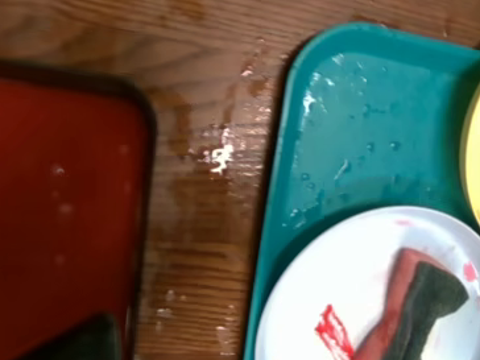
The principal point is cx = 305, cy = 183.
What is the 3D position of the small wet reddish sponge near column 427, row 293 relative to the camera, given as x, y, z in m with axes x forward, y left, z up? (0.280, -0.080, -0.072)
